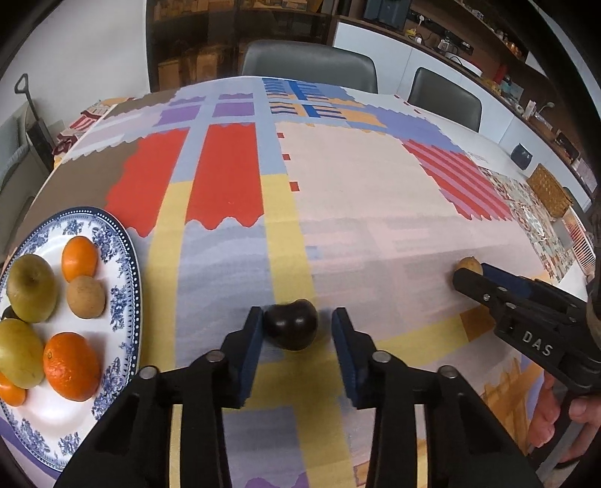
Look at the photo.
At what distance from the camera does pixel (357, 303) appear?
Somewhere near 141 millimetres.
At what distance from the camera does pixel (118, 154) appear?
Somewhere near 203 millimetres.
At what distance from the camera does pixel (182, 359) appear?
Somewhere near 106 millimetres.
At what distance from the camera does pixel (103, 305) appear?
Somewhere near 103 millimetres.
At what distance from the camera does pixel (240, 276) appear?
Somewhere near 140 millimetres.
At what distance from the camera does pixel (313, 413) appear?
Somewhere near 101 millimetres.
